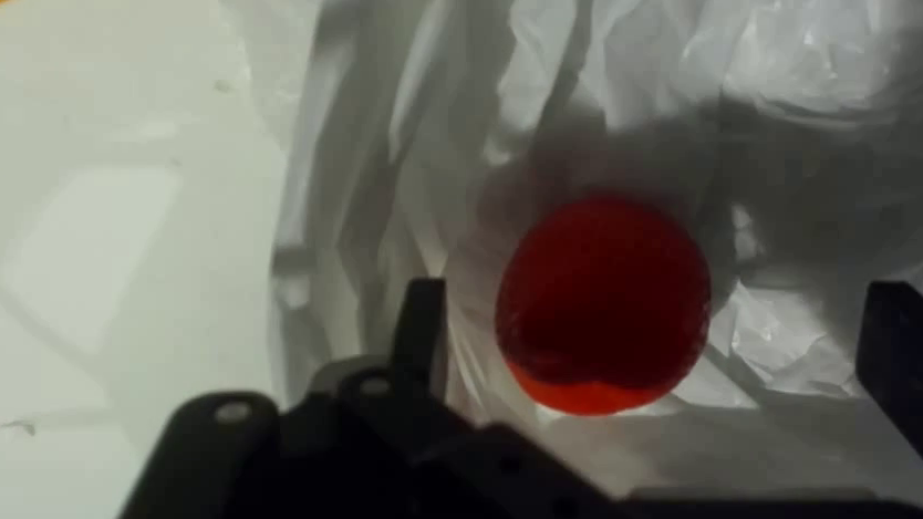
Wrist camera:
Q: Could you tell me the width of the red ball? [metres] Answer in JSON.
A: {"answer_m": 0.040}
